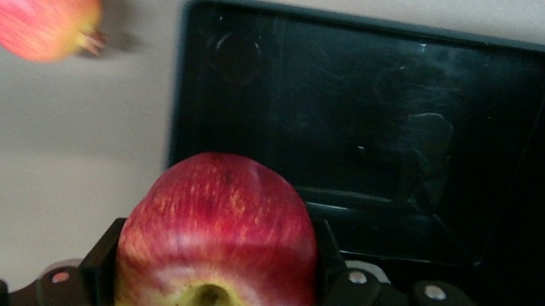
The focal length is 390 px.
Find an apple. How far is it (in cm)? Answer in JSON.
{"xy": [216, 259], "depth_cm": 11.4}
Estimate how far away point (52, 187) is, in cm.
36.5
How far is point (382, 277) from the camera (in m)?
0.360
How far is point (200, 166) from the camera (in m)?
0.137
